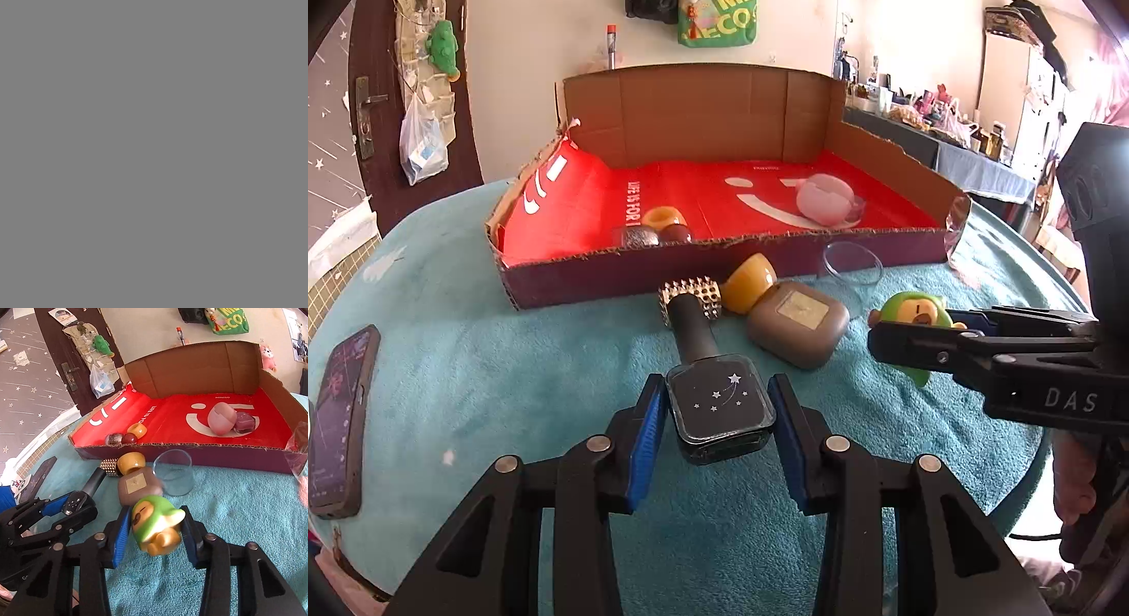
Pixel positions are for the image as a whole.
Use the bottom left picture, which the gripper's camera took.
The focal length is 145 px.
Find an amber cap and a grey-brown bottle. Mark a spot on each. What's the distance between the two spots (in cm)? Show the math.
Amber cap: pixel (130, 463), depth ≈ 17.2 cm
Grey-brown bottle: pixel (139, 488), depth ≈ 15.2 cm
Gap across the image ≈ 3.0 cm
Depth gap = 17.2 − 15.2 = 2.0 cm
Straight-line distance = √(gap across the image² + depth gap²) = √(3.0² + 2.0²) = 3.6 cm
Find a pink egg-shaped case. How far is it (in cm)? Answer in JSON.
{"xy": [221, 417], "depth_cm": 17.0}
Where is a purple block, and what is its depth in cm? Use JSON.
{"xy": [244, 421], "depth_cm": 16.7}
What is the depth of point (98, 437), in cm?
28.2
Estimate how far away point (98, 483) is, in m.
0.175
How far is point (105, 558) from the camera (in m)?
0.064
